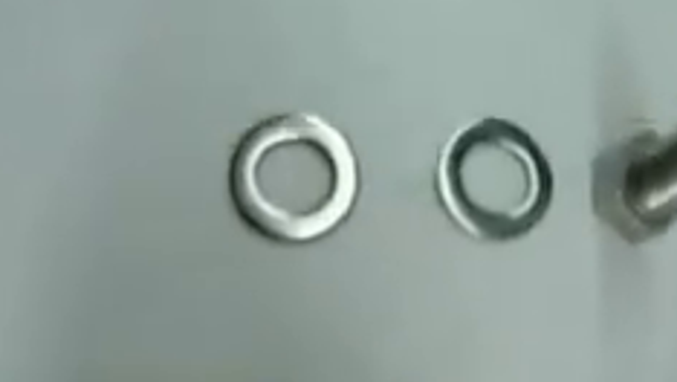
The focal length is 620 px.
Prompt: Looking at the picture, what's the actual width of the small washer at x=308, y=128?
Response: 3.4 cm

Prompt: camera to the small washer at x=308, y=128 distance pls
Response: 17.2 cm

